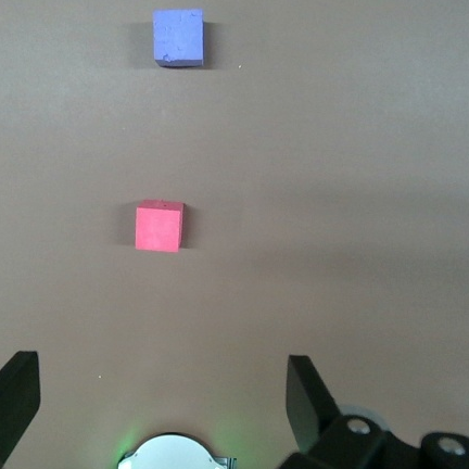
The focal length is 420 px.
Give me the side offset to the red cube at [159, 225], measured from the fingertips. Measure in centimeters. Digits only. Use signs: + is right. -3.3
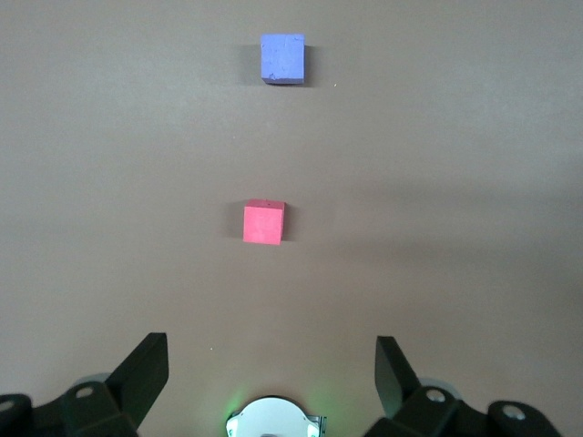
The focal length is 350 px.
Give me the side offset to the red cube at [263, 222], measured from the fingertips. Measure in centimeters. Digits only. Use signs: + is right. -3.9
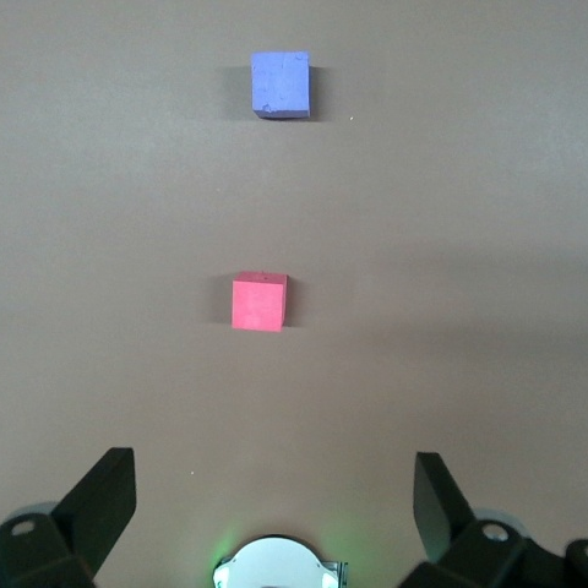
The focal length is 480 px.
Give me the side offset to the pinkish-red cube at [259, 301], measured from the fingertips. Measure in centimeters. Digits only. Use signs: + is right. -4.5
